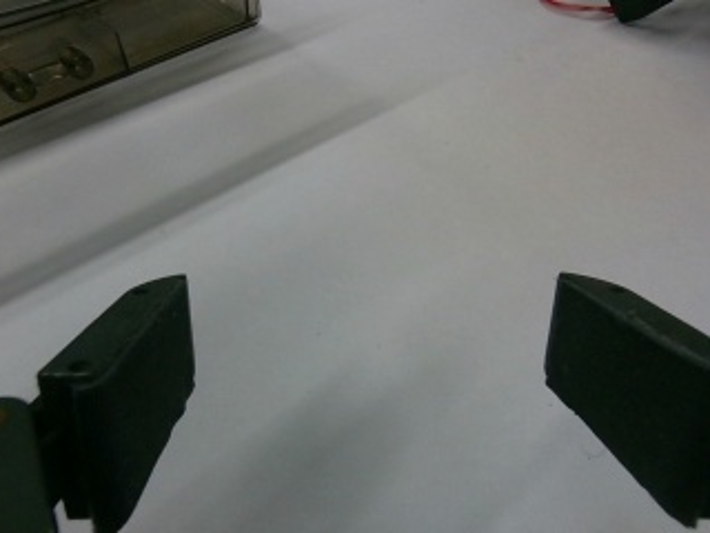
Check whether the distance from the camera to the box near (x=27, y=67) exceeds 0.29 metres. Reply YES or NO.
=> NO
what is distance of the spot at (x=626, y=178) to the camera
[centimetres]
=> roughly 21.4 centimetres
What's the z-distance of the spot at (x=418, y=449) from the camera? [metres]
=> roughly 0.138 metres
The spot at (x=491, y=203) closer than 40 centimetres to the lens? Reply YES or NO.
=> YES
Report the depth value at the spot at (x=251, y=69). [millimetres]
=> roughly 240 millimetres
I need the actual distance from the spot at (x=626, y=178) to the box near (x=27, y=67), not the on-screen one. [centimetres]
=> roughly 26.1 centimetres
